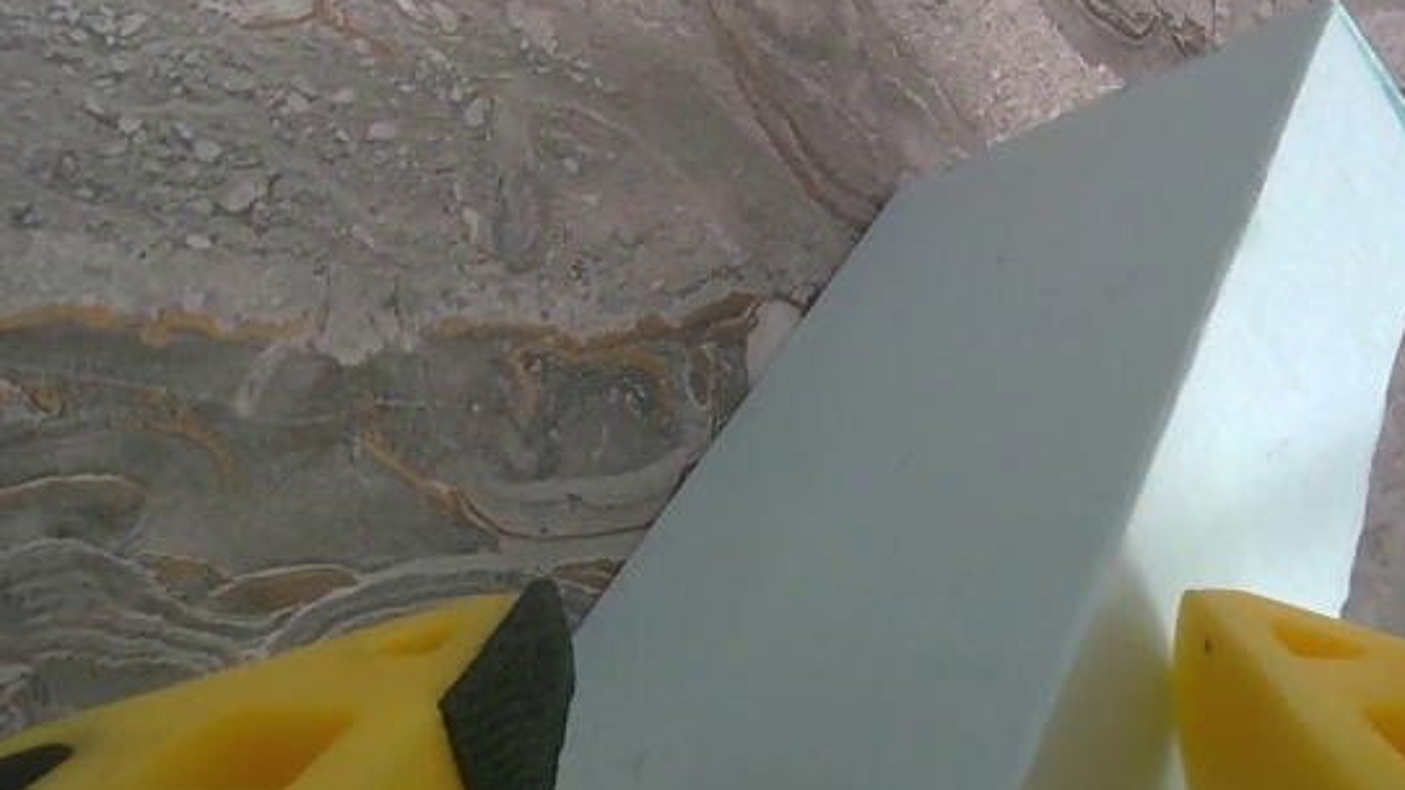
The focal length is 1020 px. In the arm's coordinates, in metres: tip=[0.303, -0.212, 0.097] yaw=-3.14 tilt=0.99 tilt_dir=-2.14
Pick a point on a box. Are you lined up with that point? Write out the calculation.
Box: at (1040, 474)
Spot straight below the gripper: (511, 636)
Offset right in the picture ≈ 0.022 m
Offset up in the picture ≈ 0.018 m
Picture right, in the arm's axes = (cos(yaw), sin(yaw)) = (cos(-3.14), sin(-3.14)) = (-1.000, -0.002)
Picture up, in the arm's axes = (-sin(yaw), cos(yaw)) = (0.002, -1.000)
Move = offset right × picture right + offset up × picture up = 0.022 × (-1.000, -0.002) + 0.018 × (0.002, -1.000) = (-0.022, -0.018) m
Target = tip + move = (0.303, -0.212) + (-0.022, -0.018) = (0.281, -0.230) m
Distance to move = √((-0.022)² + (-0.018)²) = 0.028 m
Lined up (within 0.02 m)? 0.028 ≥ 0.02, so no
